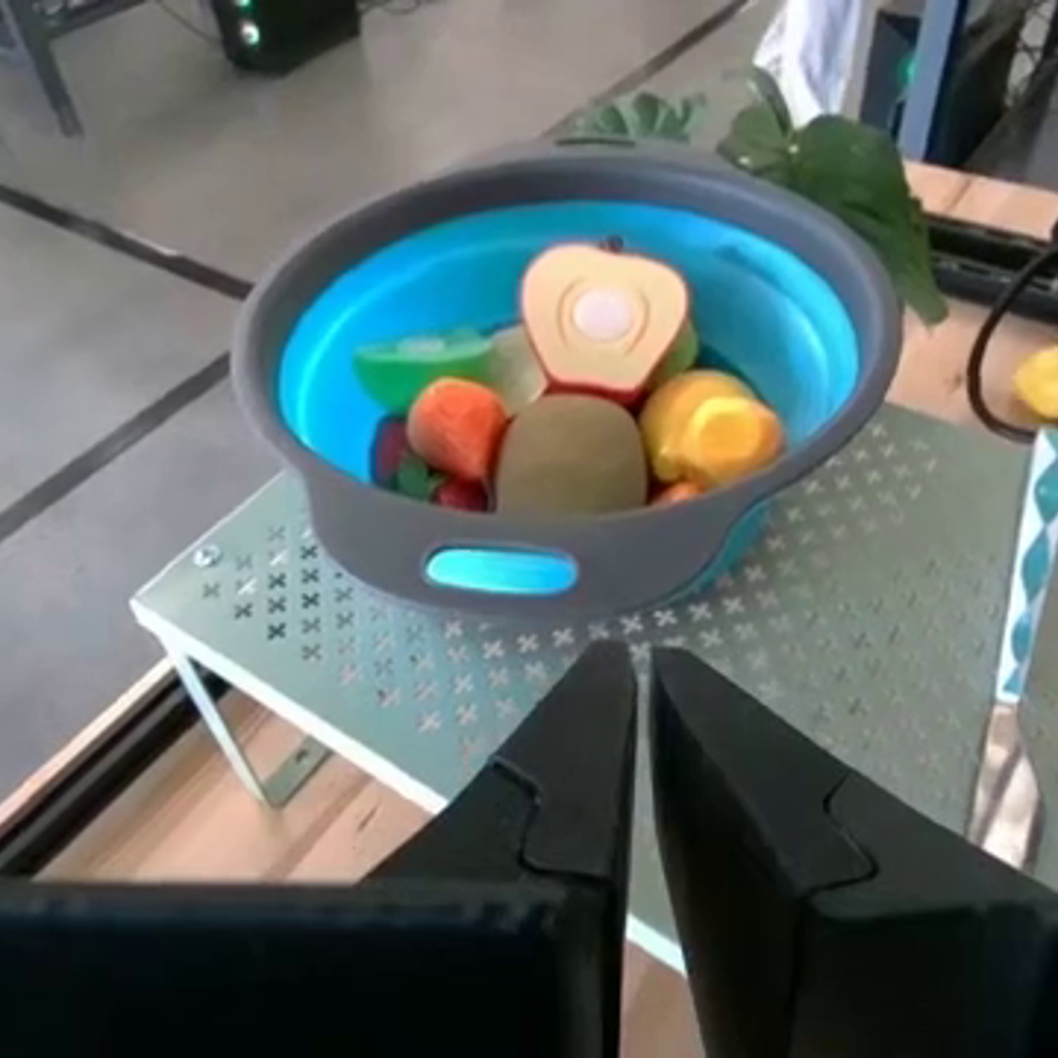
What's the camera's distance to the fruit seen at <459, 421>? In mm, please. approx. 295 millimeters
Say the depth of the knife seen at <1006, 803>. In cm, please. approx. 25.1 centimeters
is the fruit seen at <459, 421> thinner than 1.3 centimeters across no
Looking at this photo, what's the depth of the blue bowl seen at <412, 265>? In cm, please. approx. 34.7 centimeters
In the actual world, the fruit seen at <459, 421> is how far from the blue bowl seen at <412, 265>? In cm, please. approx. 8.4 centimeters
